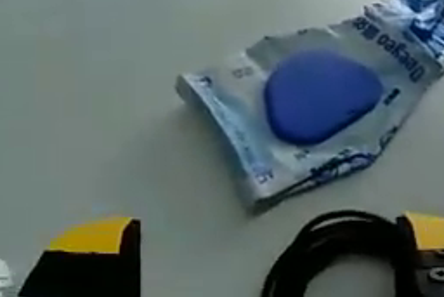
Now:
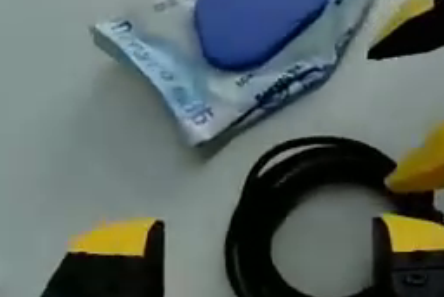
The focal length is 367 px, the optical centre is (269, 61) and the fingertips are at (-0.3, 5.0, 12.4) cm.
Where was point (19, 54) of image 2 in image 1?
[91, 78]
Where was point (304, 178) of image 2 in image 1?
[338, 245]
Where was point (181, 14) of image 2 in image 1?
[254, 84]
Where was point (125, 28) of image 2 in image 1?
[206, 84]
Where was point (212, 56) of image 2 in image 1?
[279, 127]
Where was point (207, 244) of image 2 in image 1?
[248, 291]
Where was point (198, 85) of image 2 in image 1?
[263, 150]
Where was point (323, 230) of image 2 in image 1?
[350, 289]
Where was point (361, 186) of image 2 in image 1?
[385, 259]
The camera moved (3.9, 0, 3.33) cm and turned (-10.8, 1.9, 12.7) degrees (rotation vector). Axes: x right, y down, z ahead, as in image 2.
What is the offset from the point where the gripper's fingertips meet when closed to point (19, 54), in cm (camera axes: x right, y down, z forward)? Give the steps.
Match in image 1: (91, 78)
Lens distortion: too large to triangulate
Estimated depth ≈ 23.7 cm
Right of the camera ≈ -19.4 cm
Down from the camera ≈ -0.5 cm
Offset = (right, down, depth) - fingertips = (-19.4, -0.5, 23.7) - (-0.3, 5.0, 12.4) = (-19.1, -5.5, 11.3) cm
Would the fingertips close on that exact spot? no
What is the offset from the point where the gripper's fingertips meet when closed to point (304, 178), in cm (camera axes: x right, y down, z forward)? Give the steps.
Match in image 1: (338, 245)
Lens distortion: too large to triangulate
Estimated depth ≈ 19.3 cm
Right of the camera ≈ 1.9 cm
Down from the camera ≈ 6.4 cm
Offset = (right, down, depth) - fingertips = (1.9, 6.4, 19.3) - (-0.3, 5.0, 12.4) = (2.2, 1.4, 6.9) cm
Would the fingertips close on that exact spot? no
